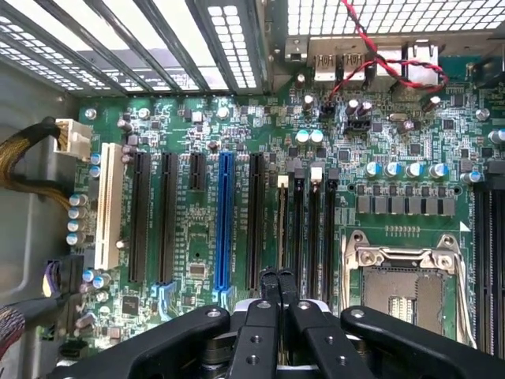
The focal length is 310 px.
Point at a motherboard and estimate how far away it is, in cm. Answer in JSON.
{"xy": [202, 191], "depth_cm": 21.7}
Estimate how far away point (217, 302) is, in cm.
20.5
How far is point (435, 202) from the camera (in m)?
0.191
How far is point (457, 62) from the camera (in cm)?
19.3
